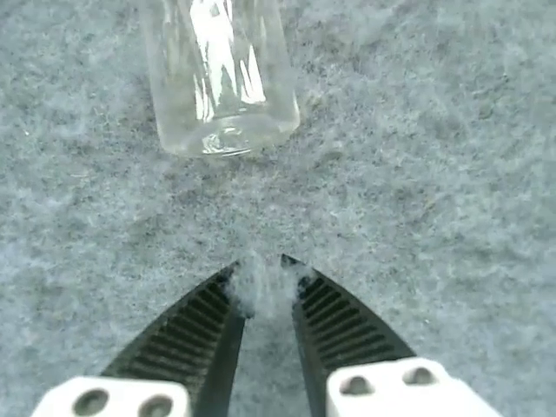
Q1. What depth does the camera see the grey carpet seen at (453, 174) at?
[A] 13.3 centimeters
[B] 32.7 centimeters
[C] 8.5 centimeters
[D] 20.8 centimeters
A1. A

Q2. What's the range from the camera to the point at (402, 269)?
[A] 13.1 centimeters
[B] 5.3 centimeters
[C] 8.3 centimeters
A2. A

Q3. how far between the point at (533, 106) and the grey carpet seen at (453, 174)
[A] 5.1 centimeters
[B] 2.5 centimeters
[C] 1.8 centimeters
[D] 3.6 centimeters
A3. D

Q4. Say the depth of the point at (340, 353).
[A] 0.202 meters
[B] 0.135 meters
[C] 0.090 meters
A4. C

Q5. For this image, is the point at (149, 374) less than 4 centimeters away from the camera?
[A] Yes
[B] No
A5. B

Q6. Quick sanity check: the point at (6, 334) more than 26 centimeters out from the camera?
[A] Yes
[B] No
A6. B

